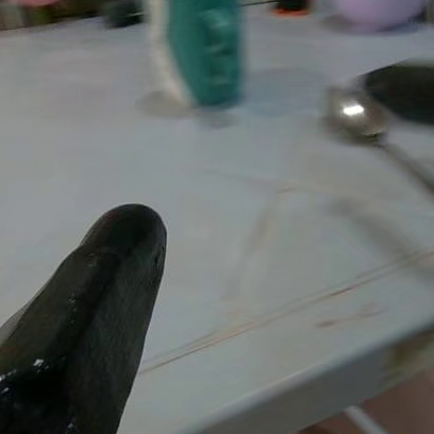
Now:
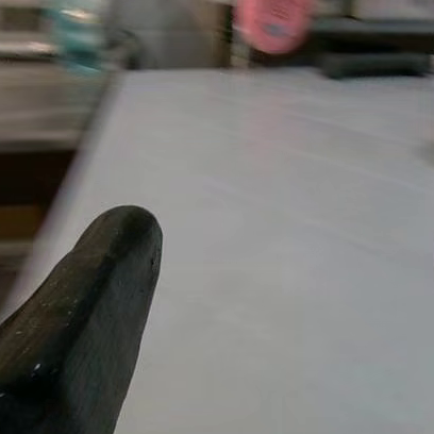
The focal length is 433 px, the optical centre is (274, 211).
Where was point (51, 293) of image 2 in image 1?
on the gripper
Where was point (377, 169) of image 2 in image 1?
[87, 126]
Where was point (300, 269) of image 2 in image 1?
out of view
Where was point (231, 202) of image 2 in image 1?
out of view
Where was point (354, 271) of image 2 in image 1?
out of view
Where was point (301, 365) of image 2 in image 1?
out of view
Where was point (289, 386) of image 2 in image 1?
out of view
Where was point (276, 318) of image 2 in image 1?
out of view
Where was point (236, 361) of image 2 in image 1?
out of view
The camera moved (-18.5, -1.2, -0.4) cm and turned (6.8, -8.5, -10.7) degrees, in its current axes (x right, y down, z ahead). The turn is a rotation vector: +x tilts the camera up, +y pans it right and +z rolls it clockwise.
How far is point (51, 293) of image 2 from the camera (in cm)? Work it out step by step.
Match in image 1: it moves with the camera, so can't triangulate
Depth by eye ≈ 6.6 cm
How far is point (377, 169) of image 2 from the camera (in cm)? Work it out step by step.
Match in image 1: (87, 126)
Lens distortion: small
Corrected for the turn = (87, 126) rotated by (-6.8, 8.5, 10.7) degrees = (174, 156)
Disparity in x = 174 - 377 = -203 px
Pixels from centre = 174 - 274 = -100 px
Depth = (focal length * move right - pixels from centre * move ahead) / disparity = (433 * (-18.5) - (-100) * (-0.4)) / (-203) = (-8010.5 - 40) / (-203) = -8050.5 / (-203) = 39.7 cm
